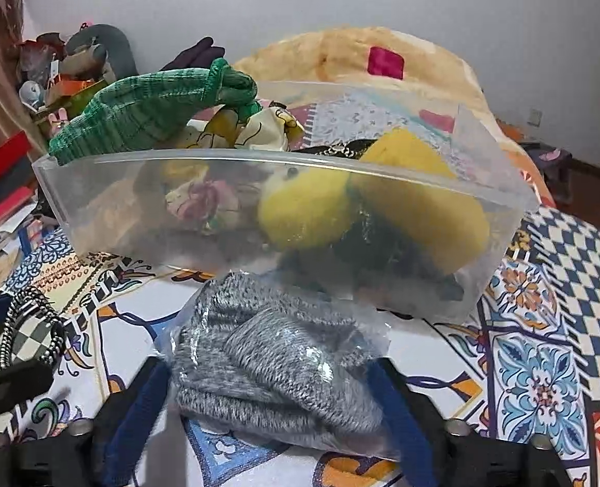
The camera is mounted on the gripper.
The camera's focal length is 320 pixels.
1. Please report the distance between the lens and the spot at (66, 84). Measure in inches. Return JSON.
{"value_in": 44.6}
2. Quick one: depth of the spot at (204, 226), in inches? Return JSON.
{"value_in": 5.7}
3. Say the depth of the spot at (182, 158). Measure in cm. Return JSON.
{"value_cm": 11.9}
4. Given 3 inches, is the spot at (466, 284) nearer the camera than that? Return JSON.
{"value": false}
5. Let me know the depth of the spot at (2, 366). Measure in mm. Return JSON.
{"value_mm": 114}
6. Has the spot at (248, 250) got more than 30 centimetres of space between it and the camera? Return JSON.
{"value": false}
